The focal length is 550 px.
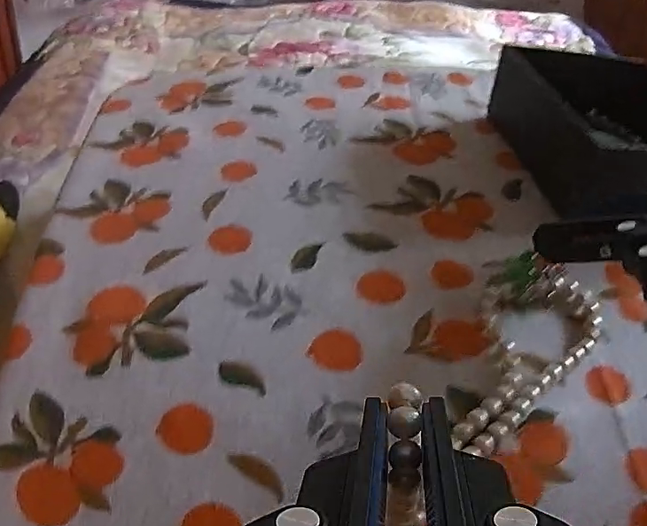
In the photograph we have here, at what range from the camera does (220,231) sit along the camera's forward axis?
0.268 meters

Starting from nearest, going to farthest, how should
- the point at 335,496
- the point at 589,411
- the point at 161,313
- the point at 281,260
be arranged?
1. the point at 335,496
2. the point at 589,411
3. the point at 161,313
4. the point at 281,260

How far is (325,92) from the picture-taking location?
0.376 meters

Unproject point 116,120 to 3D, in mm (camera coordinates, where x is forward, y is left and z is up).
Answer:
(346, 144, 97)

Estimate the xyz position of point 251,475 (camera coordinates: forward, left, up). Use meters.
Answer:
(0.178, 0.027, -0.073)

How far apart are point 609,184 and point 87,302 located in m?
0.262

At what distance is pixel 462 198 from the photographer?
0.293m

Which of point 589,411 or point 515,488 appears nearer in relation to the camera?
point 515,488

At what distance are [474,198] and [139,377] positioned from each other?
19.8cm

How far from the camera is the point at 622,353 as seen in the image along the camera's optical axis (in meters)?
0.217

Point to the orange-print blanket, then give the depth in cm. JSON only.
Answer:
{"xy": [246, 245], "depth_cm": 26.0}

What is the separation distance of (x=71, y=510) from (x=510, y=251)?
22.9cm

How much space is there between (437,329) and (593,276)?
95 mm

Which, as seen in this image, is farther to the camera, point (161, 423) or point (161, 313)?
point (161, 313)

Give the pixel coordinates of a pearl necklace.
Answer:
(530, 374)

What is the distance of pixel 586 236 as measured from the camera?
20.4 centimetres

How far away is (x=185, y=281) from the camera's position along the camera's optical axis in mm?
243

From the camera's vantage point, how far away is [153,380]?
20.4 centimetres

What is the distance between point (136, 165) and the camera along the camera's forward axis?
308mm
